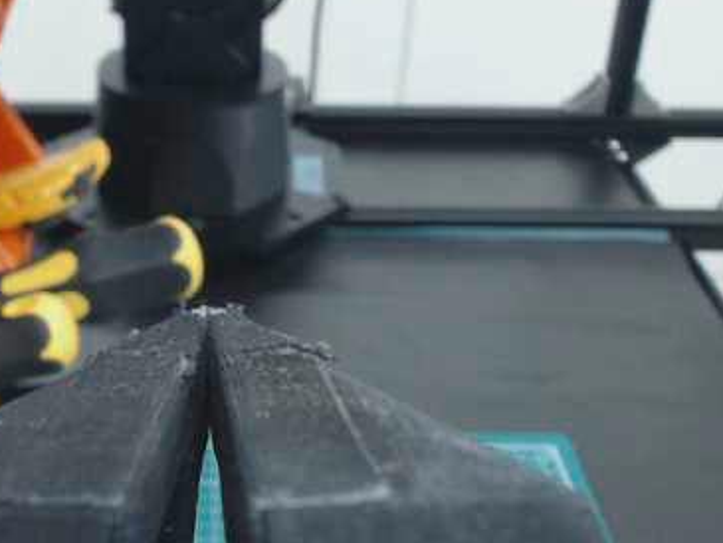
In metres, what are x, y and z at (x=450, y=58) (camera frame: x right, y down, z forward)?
(0.144, -0.346, 2.079)

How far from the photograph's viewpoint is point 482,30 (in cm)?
205.4

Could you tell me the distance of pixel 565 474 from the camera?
0.611m

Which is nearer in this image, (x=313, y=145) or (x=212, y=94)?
(x=212, y=94)

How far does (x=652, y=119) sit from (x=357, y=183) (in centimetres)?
24.4

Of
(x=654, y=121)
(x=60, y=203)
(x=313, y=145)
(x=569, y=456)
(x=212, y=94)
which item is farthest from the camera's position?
(x=654, y=121)

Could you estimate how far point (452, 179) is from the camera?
0.891 metres

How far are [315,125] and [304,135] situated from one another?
0.200 ft

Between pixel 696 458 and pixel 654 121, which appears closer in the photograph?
pixel 696 458

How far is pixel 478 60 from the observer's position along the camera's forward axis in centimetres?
208.7

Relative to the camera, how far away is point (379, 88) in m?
2.102

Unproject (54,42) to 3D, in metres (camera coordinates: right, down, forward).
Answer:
(-0.457, -0.342, 1.851)

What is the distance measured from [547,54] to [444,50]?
0.559ft

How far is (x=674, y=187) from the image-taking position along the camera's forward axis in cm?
205.2

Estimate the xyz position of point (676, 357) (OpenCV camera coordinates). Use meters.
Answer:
(0.172, 0.047, 0.712)

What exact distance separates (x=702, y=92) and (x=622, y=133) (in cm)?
119.1

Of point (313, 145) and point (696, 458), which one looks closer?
point (696, 458)

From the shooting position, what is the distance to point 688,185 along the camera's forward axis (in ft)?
6.744

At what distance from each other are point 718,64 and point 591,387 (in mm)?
1507

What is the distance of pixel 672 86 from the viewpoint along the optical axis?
2.072 metres

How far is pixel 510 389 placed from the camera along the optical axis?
26.42 inches

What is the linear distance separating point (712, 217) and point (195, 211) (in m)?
0.337

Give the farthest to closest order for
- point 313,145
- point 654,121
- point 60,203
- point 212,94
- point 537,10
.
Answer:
point 537,10 > point 654,121 > point 313,145 > point 212,94 > point 60,203
